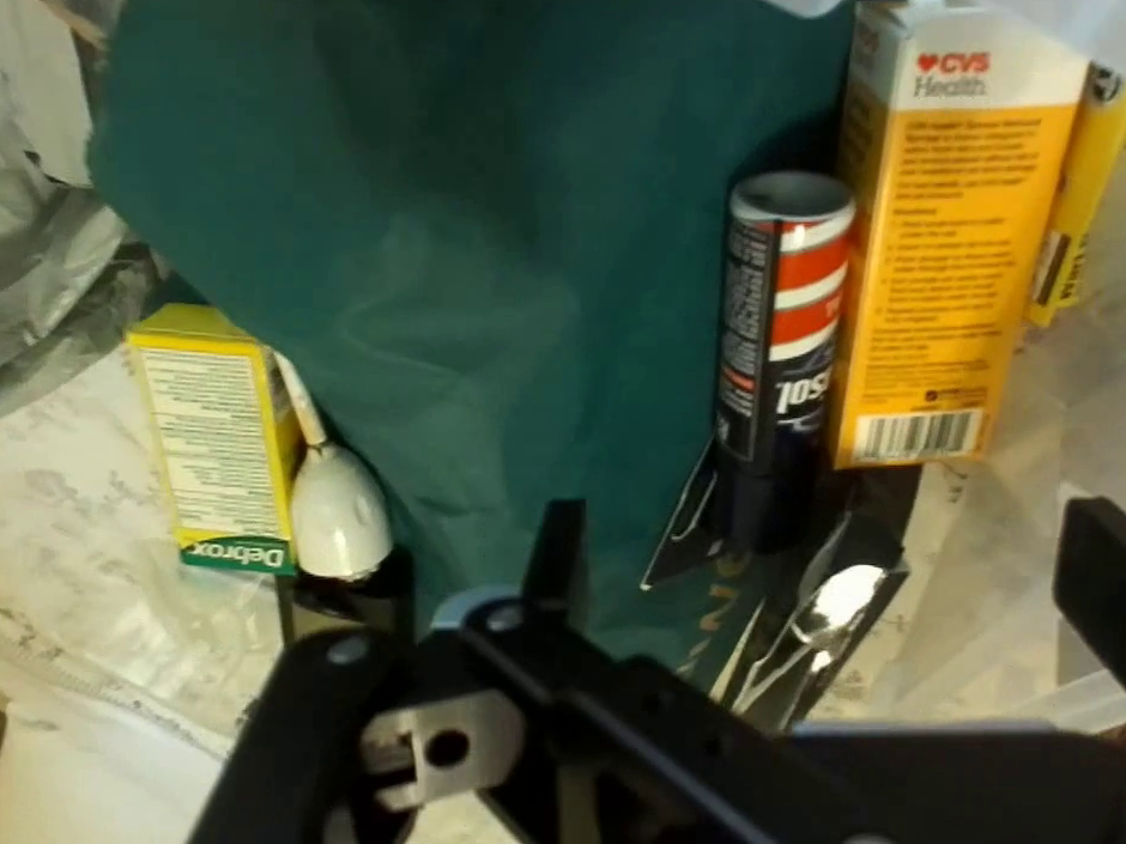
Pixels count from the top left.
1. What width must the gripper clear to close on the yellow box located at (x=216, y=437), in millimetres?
About 52 millimetres
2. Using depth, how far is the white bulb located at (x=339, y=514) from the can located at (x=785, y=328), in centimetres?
About 18.0 centimetres
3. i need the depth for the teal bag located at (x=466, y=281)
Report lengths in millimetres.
About 209 millimetres
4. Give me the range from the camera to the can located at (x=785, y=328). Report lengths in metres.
About 0.257 metres
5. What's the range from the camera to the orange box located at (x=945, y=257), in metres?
About 0.247 metres
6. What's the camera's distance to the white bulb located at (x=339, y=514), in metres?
About 0.325 metres
